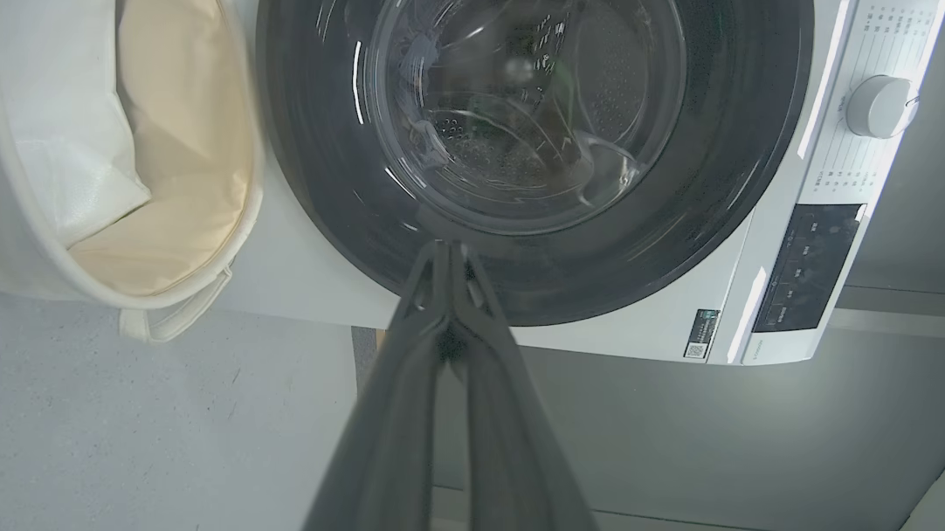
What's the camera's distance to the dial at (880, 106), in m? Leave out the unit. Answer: 0.365
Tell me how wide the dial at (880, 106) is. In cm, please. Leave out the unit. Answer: 5.5
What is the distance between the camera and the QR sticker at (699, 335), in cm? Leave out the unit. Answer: 49.8
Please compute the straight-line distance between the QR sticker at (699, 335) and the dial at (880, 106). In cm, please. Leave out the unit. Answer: 28.7
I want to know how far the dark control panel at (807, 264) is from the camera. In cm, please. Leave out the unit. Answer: 45.0
